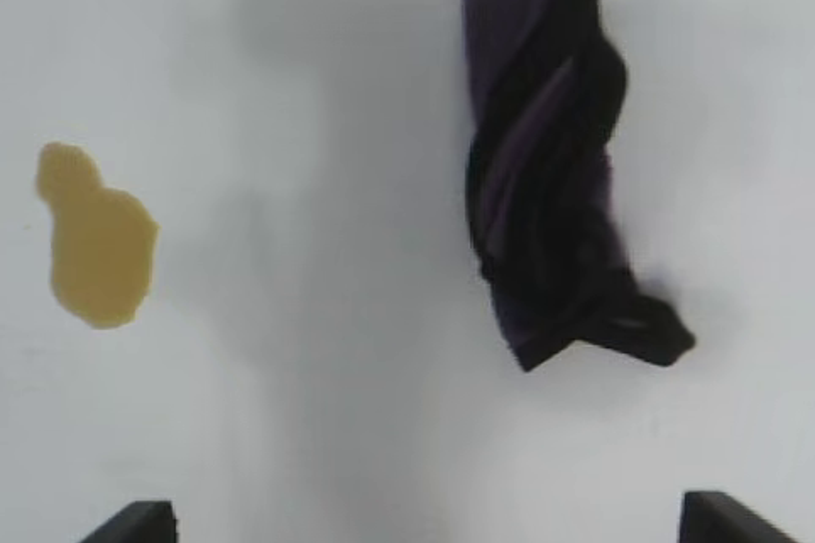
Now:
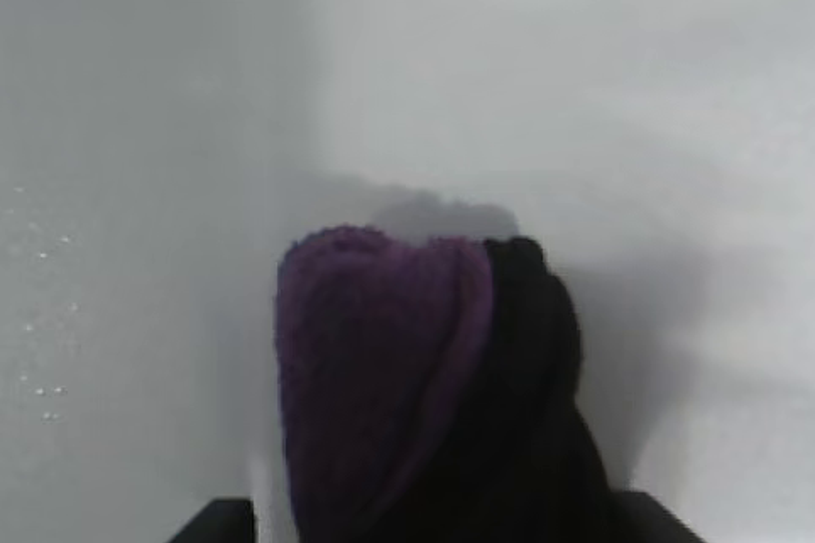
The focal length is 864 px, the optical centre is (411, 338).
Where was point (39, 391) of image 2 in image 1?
[344, 108]
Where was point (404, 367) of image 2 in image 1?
[510, 2]
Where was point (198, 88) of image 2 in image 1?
out of view
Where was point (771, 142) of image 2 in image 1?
out of view
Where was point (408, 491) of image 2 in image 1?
[512, 55]
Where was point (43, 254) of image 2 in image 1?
[347, 34]
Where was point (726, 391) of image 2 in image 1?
[697, 39]
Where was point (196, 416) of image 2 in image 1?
[420, 107]
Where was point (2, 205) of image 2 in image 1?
[329, 13]
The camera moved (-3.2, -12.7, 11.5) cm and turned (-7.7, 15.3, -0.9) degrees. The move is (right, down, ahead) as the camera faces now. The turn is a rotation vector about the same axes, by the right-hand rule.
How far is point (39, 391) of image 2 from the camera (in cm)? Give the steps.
Same point in image 1: (344, 108)
Lens distortion: small
Corrected for the turn = (344, 108) rotated by (7.7, -15.3, 0.9) degrees = (96, -44)
Parallax in y = -44 − 391 = -435 px
Pixels from centre = -44 − 338 = -382 px
Depth = (focal length × move down − pixels from centre × move ahead) / parallax = (864 × (-12.7) − (-382) × 11.5) / (-435) = (-10972.8 − (-4393)) / (-435) = -6579.8 / (-435) = 15.1 cm
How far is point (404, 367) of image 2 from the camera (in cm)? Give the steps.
Same point in image 1: (510, 2)
Lens distortion: small
Corrected for the turn = (510, 2) rotated by (7.7, -15.3, 0.9) degrees = (283, -142)
Parallax in y = -142 − 367 = -509 px
Pixels from centre = -142 − 338 = -480 px
Depth = (focal length × move down − pixels from centre × move ahead) / parallax = (864 × (-12.7) − (-480) × 11.5) / (-509) = (-10972.8 − (-5520)) / (-509) = -5452.8 / (-509) = 10.7 cm
